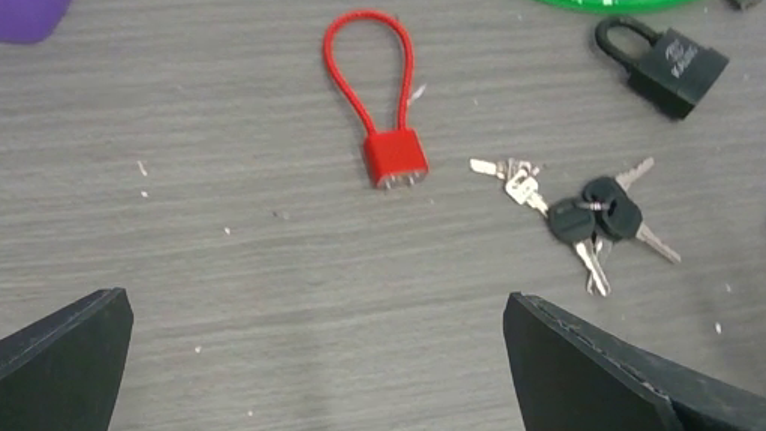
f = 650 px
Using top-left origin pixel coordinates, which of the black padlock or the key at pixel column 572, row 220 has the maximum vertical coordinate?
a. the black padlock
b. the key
b.
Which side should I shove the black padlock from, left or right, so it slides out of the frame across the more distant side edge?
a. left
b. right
b.
